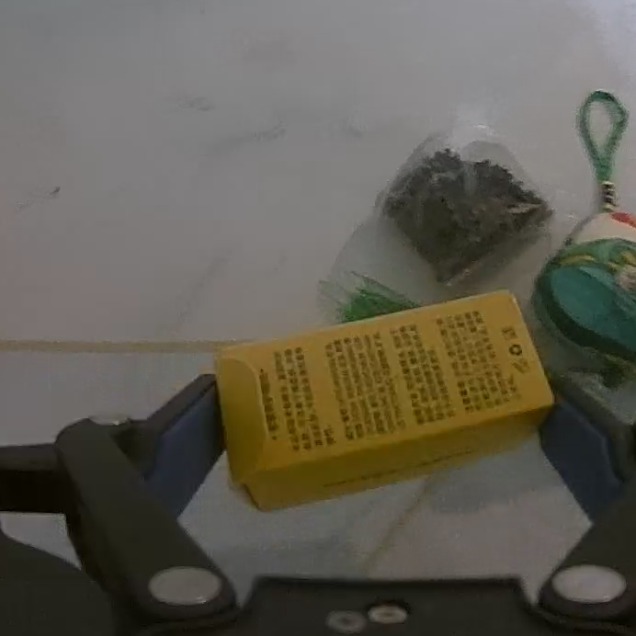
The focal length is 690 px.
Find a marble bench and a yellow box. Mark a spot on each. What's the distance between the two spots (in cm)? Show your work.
Marble bench: at (221, 44), depth: about 28.0 cm
Yellow box: at (384, 398), depth: about 12.3 cm
Difference in the image plane: about 13.0 cm
Depth difference = 28.0 - 12.3 = 15.7 cm
Total distance = sqrt(difference in the image plane^2 + depth difference^2) = sqrt(13.0^2 + 15.7^2) = 20.4 cm
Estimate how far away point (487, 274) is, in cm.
23.3
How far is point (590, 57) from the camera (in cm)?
31.1
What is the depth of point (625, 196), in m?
0.270
